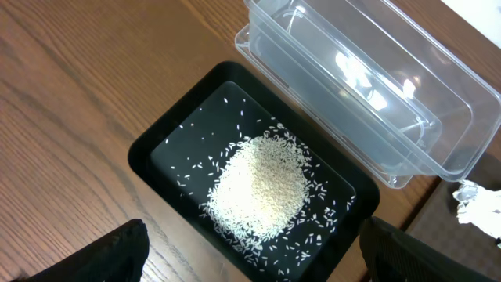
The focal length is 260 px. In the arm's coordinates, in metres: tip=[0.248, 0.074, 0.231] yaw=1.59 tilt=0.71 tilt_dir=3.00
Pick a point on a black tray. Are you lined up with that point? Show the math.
Black tray: at (169, 143)
Spot straight below the gripper: (224, 212)
Error right in the picture: about -0.075 m
Error up in the picture: about 0.086 m
Picture right, in the arm's axes = (cos(yaw), sin(yaw)) = (cos(1.59), sin(1.59)) = (-0.019, 1.000)
Picture up, in the arm's axes = (-sin(yaw), cos(yaw)) = (-1.000, -0.019)
Move = error right * picture right + error up * picture up = -0.075 * (-0.019, 1.000) + 0.086 * (-1.000, -0.019) = (-0.085, -0.077) m
Target = tip + move = (0.248, 0.074) + (-0.085, -0.077) = (0.163, -0.003) m
Length of the move = sqrt((-0.085)^2 + (-0.077)^2) = 0.115 m
Lined up (within 0.02 m)? 0.115 >= 0.02, so no
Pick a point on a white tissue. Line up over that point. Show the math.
White tissue: at (479, 207)
Spot straight below the gripper: (224, 212)
Error right in the picture: about 0.341 m
Error up in the picture: about 0.010 m
Picture right, in the arm's axes = (cos(yaw), sin(yaw)) = (cos(1.59), sin(1.59)) = (-0.019, 1.000)
Picture up, in the arm's axes = (-sin(yaw), cos(yaw)) = (-1.000, -0.019)
Move = error right * picture right + error up * picture up = 0.341 * (-0.019, 1.000) + 0.010 * (-1.000, -0.019) = (-0.016, 0.341) m
Target = tip + move = (0.248, 0.074) + (-0.016, 0.341) = (0.232, 0.415) m
Length of the move = sqrt((-0.016)^2 + 0.341^2) = 0.341 m
Lined up already (within 0.02 m)? 0.341 >= 0.02, so no
